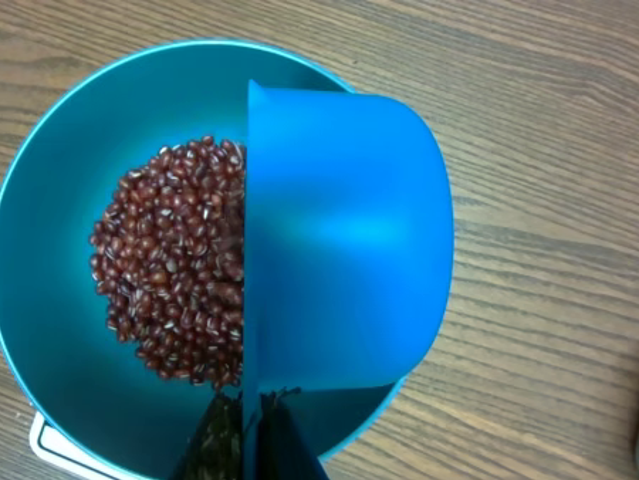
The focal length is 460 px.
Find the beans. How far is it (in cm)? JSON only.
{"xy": [171, 270], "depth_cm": 21.5}
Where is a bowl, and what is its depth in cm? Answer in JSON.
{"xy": [43, 270], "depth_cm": 19.7}
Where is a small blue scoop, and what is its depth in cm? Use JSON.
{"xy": [342, 243], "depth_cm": 9.5}
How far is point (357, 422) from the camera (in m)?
0.167
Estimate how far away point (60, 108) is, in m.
0.172
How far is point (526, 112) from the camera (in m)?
0.271
